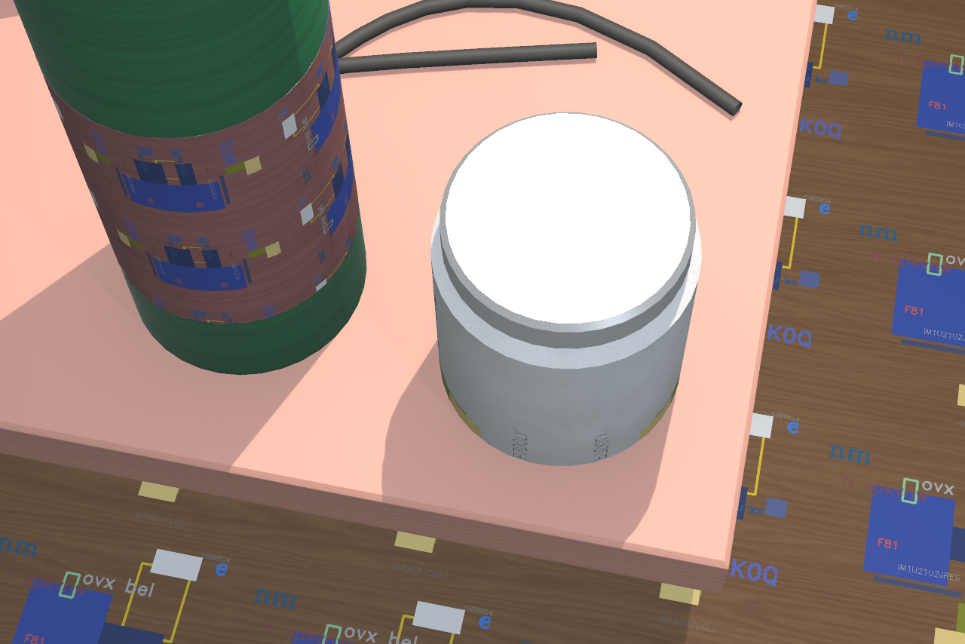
- Is the jar at (564, 286) further back in the scene than point (125, 587)?
- No
- I wonder if point (724, 100) is further away from the camera than point (281, 53).
- Yes
- For this image, determine the depth of point (270, 141).
- 52.3 centimetres
- Point (645, 231) — depth?
- 54.8 centimetres
- What's the range from the camera to point (511, 221)?
- 55.1 centimetres
